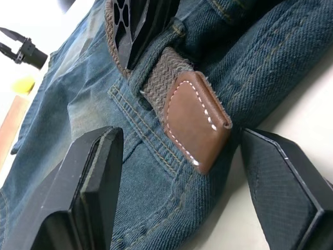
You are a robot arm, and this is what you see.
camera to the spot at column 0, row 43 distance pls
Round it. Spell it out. Sixty-seven centimetres
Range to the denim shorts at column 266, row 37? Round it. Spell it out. Ten centimetres
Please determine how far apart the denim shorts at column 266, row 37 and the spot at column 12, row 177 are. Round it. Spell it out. Thirty-five centimetres
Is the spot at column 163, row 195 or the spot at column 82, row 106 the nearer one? The spot at column 163, row 195
